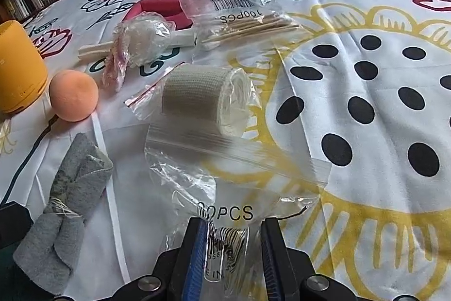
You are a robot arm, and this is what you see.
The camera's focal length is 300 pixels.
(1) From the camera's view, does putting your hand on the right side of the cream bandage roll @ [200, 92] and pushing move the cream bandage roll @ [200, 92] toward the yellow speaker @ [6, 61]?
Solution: yes
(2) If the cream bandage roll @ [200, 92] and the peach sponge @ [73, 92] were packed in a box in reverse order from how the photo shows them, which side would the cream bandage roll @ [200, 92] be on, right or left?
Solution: left
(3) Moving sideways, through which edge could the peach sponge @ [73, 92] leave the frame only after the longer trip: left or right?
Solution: right
